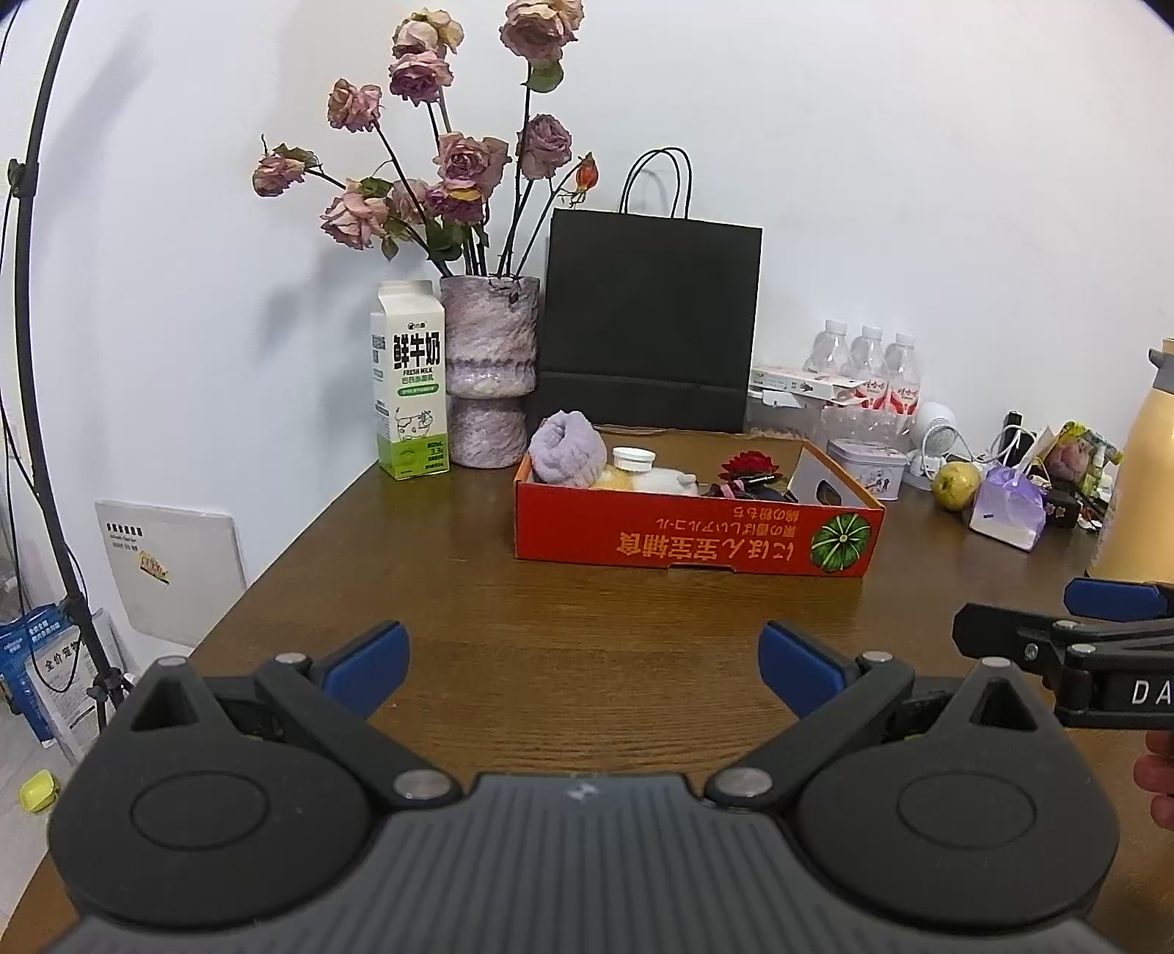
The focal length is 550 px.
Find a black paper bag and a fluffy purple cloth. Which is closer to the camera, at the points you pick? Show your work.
Black paper bag: pixel (646, 329), depth ~ 62.6 cm
Fluffy purple cloth: pixel (569, 452), depth ~ 47.3 cm
Depths: 47.3 < 62.6
Closer to the camera: fluffy purple cloth
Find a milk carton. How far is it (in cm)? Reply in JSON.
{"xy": [409, 326], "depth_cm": 57.8}
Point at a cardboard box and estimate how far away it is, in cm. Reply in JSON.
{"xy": [825, 534], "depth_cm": 44.5}
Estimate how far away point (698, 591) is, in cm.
43.3
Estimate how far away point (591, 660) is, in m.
0.348
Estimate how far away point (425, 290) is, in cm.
60.4
